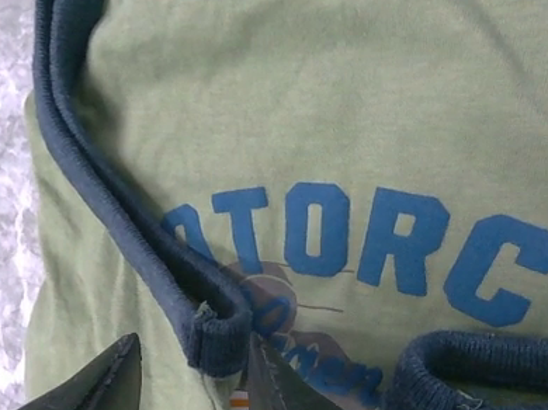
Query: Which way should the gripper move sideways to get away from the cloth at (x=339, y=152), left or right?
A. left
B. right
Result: A
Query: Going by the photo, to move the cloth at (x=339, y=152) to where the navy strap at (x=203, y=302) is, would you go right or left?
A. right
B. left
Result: B
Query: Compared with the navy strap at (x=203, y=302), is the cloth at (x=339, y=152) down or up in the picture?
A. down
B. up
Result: B
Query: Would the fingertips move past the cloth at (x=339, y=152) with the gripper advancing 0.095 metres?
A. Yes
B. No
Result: A
